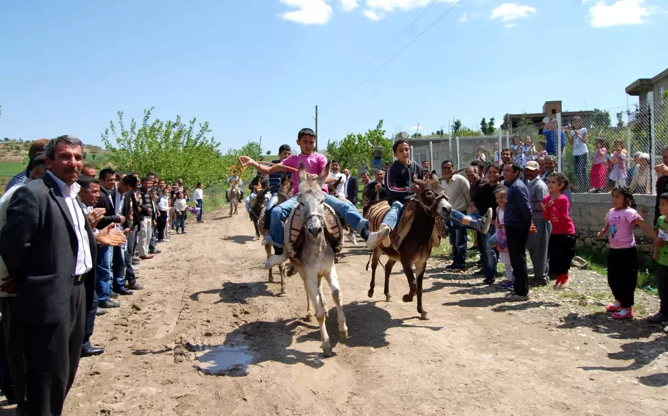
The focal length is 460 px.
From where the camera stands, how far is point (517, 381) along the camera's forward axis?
5.14 metres

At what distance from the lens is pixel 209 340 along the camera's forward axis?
6859 mm

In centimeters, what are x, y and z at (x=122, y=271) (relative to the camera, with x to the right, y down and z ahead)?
(-436, 131, 941)

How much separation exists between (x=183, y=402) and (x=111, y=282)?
486cm

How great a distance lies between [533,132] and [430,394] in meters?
11.6

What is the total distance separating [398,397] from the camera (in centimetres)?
487

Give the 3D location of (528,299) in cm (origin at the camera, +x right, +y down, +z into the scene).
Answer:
(350, 164, 822)

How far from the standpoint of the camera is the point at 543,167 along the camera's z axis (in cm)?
1215

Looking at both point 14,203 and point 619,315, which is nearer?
point 14,203

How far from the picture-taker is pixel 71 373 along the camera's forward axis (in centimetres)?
396

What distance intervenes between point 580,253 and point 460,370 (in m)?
7.55

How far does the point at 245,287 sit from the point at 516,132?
1071 centimetres

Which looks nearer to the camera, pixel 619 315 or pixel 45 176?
pixel 45 176

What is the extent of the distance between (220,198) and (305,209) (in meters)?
39.0

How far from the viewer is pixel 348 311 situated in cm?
809

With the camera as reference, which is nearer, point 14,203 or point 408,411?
point 14,203

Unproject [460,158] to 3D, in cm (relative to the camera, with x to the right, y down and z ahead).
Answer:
(531, -209, 1923)

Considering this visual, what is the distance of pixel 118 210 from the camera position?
930 cm

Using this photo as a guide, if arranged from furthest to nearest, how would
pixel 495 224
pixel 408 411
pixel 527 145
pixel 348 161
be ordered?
pixel 348 161
pixel 527 145
pixel 495 224
pixel 408 411

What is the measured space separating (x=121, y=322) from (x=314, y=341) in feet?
11.2

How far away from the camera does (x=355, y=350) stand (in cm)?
625

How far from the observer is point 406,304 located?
8312 mm

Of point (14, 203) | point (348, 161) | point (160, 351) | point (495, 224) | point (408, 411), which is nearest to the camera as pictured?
point (14, 203)
